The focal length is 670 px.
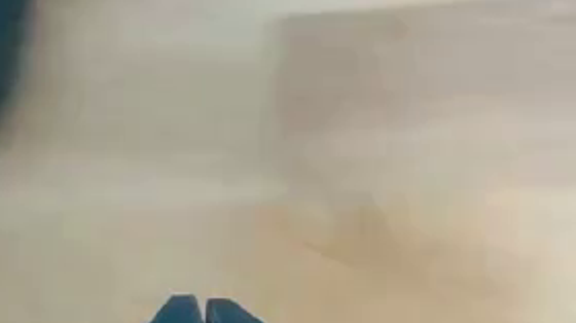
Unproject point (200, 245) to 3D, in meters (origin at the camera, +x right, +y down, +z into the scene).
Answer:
(-0.021, 0.020, 0.159)

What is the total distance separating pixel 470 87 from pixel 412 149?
0.019m

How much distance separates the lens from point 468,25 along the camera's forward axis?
0.165 metres

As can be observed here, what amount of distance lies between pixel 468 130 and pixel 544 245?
0.030 metres

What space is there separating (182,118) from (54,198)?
3.8 centimetres

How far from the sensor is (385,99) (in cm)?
16.3

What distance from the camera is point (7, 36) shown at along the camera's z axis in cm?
16.0

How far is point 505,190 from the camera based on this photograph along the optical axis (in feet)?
0.531

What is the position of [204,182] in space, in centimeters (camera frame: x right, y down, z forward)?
(-2.0, 0.5, 16.1)

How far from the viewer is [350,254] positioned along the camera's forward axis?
16.0 centimetres

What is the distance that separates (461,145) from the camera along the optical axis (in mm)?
162

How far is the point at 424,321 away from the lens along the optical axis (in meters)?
0.159

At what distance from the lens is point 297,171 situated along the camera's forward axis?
161 millimetres

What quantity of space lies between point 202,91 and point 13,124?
4.9 centimetres

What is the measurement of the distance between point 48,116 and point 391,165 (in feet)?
0.275

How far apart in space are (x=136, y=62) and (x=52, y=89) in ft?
0.074

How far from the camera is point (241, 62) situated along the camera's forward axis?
163 millimetres

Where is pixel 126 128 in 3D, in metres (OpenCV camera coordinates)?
(-0.040, -0.008, 0.161)
